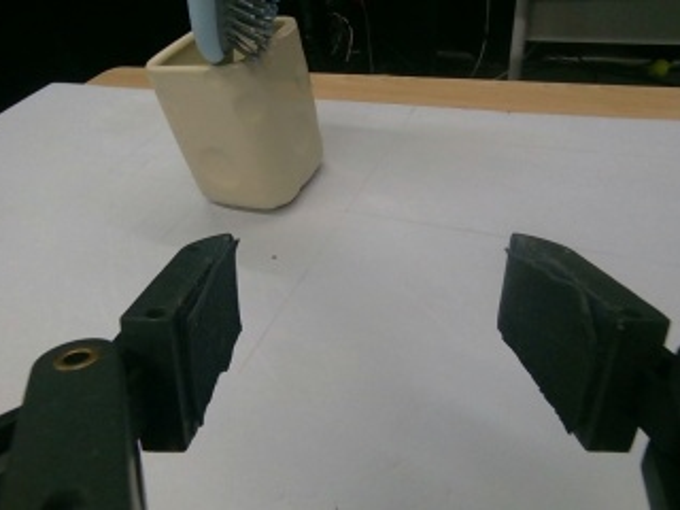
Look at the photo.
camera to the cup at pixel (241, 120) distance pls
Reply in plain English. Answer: The cup at pixel (241, 120) sits about 27.2 centimeters away.
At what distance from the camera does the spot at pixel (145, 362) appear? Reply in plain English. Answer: Its depth is about 7.3 centimeters.
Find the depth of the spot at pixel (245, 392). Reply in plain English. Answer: The depth is 22.9 centimeters.
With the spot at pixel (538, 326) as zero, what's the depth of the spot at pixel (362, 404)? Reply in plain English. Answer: The spot at pixel (362, 404) is 12.3 centimeters farther back.
